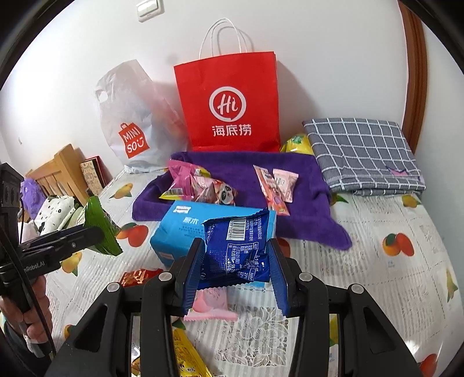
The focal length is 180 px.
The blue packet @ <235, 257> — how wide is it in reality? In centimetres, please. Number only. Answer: 3.9
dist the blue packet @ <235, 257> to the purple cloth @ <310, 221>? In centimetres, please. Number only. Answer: 16.7
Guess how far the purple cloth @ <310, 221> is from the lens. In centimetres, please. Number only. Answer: 23.9
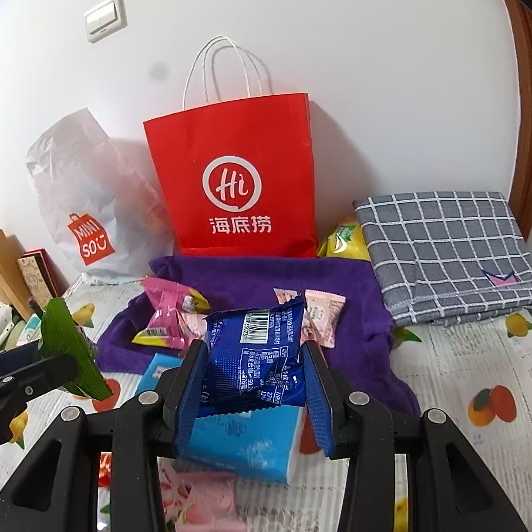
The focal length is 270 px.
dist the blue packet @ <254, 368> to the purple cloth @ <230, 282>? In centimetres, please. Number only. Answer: 32.2
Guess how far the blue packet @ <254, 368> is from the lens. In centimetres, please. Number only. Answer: 10.9
